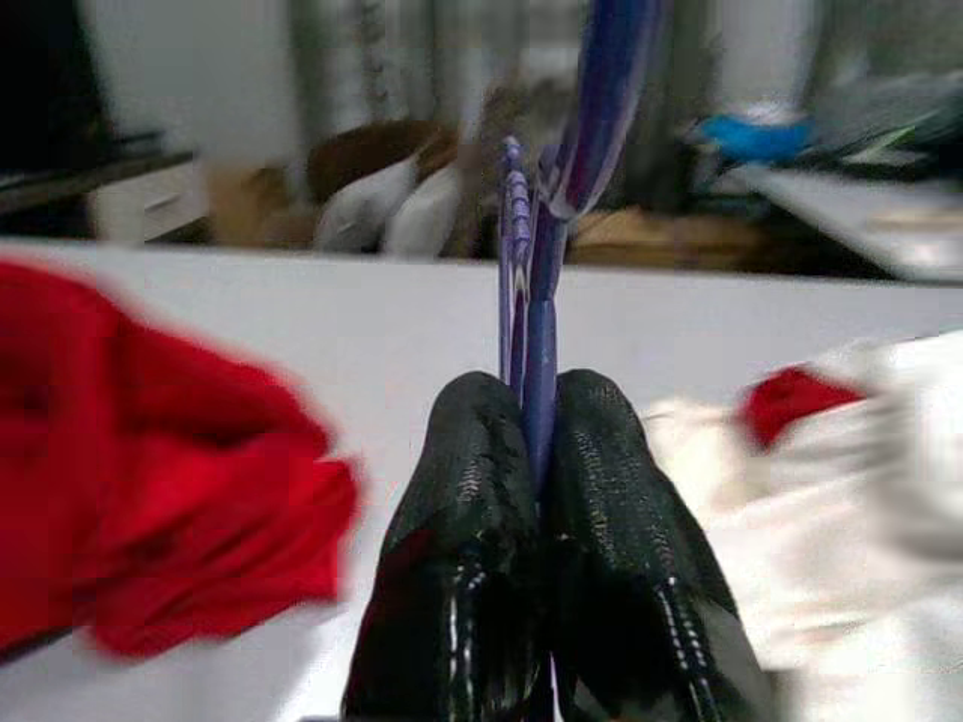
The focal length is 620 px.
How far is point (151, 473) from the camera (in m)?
0.251
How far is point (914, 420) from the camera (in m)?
0.263
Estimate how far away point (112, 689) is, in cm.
24.1
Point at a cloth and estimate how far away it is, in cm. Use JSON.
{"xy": [793, 394], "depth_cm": 36.4}
